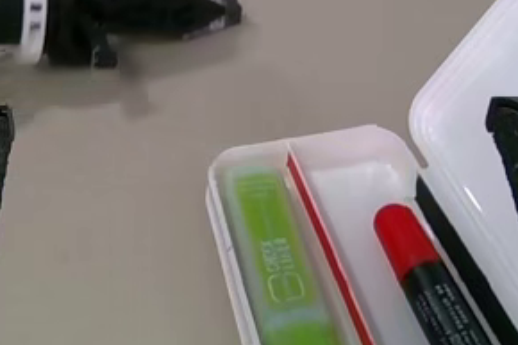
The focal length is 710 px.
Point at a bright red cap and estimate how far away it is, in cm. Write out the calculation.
Pixel: (406, 238)
Opposite edges: (384, 250), (422, 227)
Size in the image = sqrt((422 - 384)**2 + (250 - 227)**2) = 44 px
Real size ~ 1.7 cm
Distance = focal length * real size / size in the image = 710 * 1.7 / 44 = 27.4 cm
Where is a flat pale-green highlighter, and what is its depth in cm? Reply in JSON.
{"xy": [300, 317], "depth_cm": 24.7}
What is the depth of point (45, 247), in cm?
29.3
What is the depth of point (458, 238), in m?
0.257
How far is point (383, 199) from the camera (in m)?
0.298
